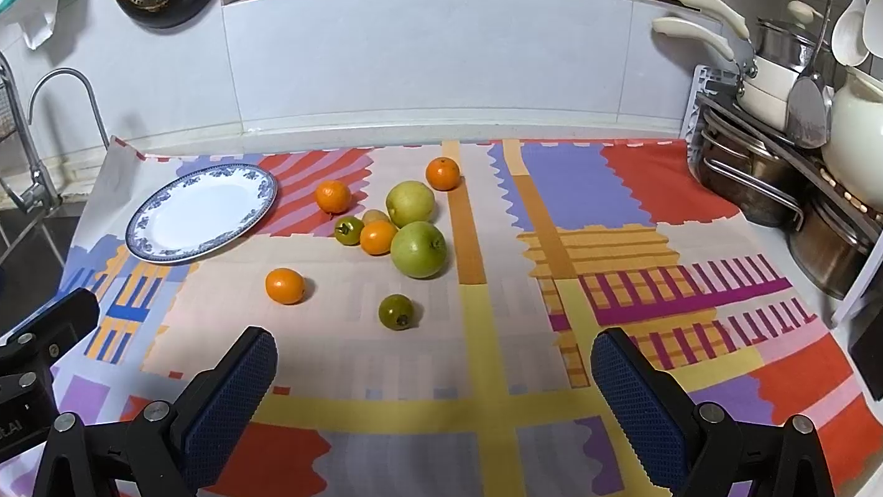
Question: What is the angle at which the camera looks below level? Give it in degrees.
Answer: 40 deg

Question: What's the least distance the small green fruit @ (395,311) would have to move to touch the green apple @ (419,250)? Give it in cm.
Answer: 3.7 centimeters

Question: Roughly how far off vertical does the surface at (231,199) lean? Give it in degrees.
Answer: 87 deg

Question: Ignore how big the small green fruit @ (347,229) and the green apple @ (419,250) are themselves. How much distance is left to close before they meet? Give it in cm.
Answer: 5.3 centimeters

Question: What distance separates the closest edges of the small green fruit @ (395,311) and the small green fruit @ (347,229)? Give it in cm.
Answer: 9.9 centimeters

